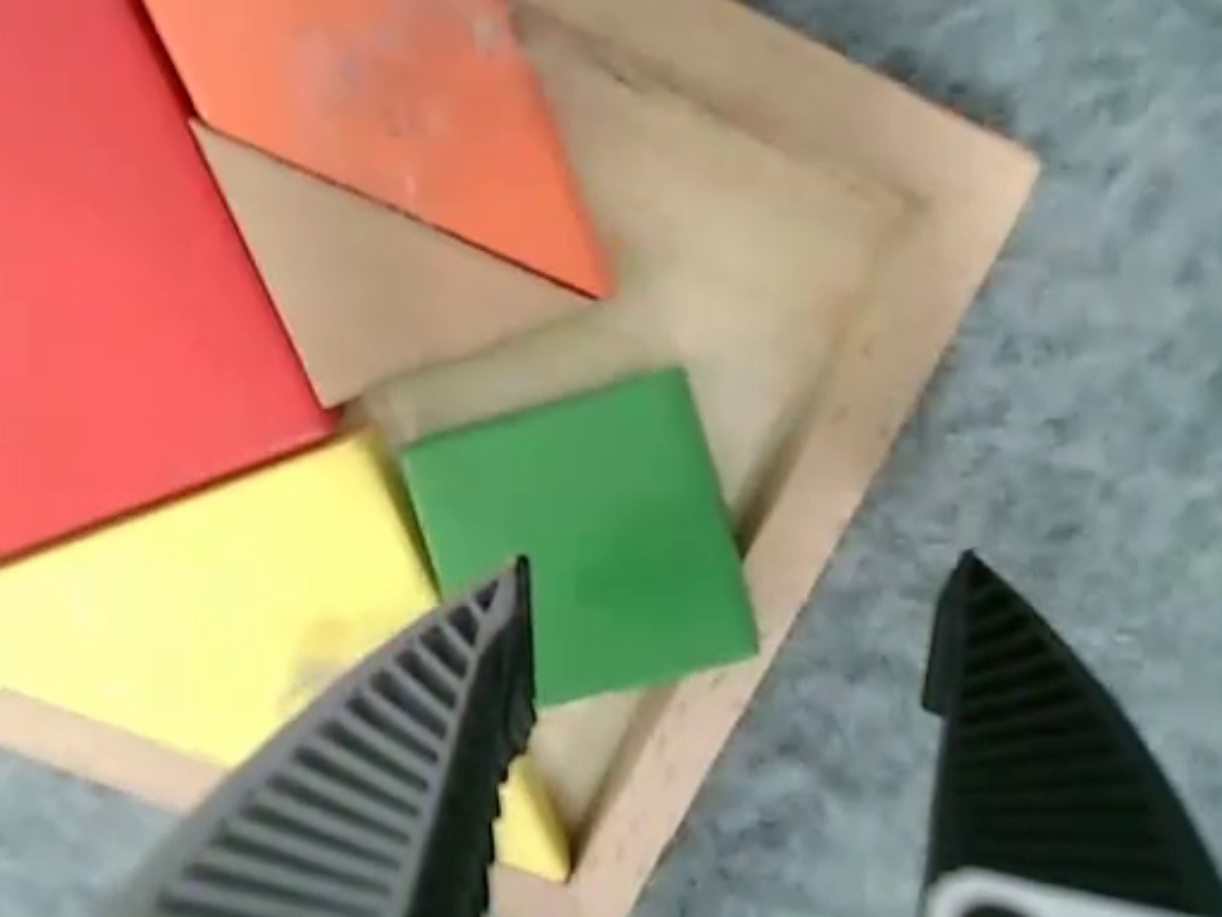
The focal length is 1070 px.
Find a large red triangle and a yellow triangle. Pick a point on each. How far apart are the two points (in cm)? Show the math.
Large red triangle: at (56, 314), depth ~ 12.3 cm
Yellow triangle: at (173, 610), depth ~ 13.4 cm
Difference in the image plane ~ 3.6 cm
Depth difference = 13.4 - 12.3 = 1.1 cm
Straight-line distance = sqrt(difference in the image plane**2 + depth difference**2) = sqrt(3.6**2 + 1.1**2) = 3.8 cm
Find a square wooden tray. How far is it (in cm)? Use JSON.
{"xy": [941, 242], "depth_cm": 12.4}
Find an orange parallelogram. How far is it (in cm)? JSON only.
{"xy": [368, 72], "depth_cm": 11.7}
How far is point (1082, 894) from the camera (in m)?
0.078
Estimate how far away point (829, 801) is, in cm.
15.8
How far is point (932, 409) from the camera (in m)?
0.140
